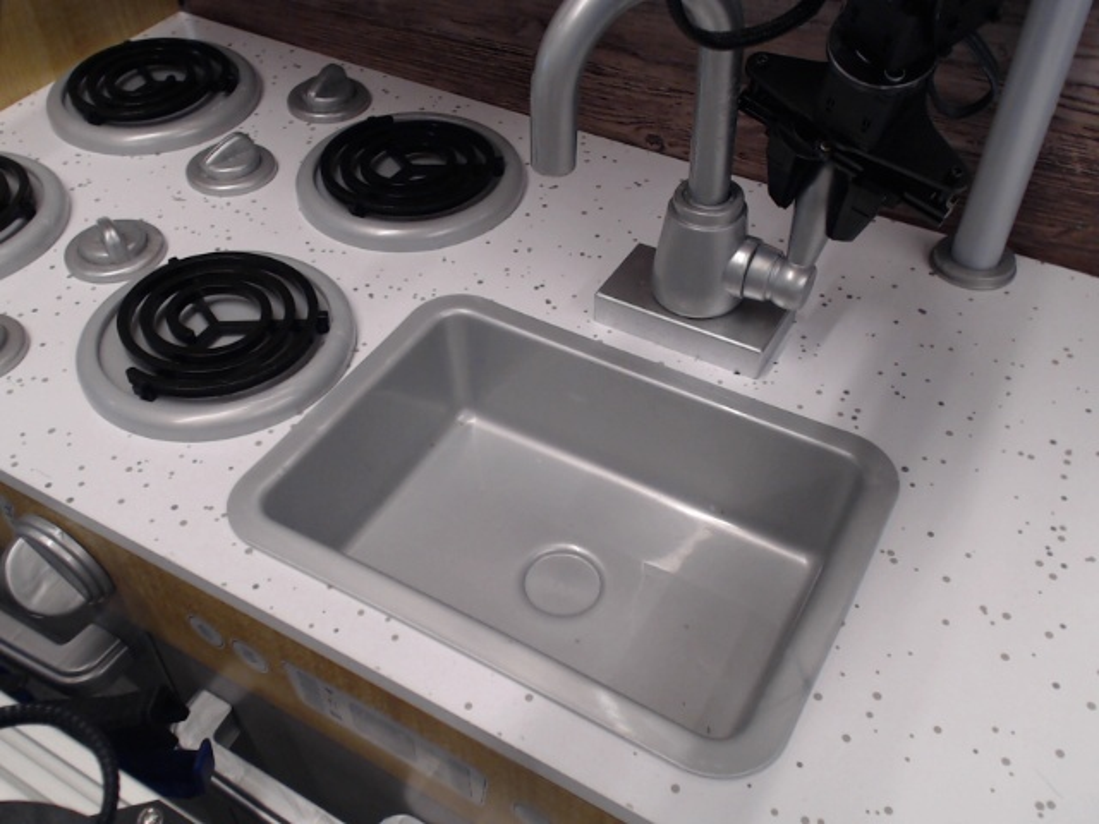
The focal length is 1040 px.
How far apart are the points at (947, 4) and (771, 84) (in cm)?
10.0
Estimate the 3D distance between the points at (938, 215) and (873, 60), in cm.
8.0
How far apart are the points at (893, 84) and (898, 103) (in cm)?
2.6
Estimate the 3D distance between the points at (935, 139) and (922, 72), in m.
0.049
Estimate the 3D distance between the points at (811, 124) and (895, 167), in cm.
4.6
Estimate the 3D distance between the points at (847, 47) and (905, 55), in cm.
2.2
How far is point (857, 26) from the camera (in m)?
0.373
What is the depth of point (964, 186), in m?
0.408
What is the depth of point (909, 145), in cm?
41.6
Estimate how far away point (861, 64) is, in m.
0.376
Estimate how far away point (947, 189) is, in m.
0.410
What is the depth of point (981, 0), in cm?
35.1
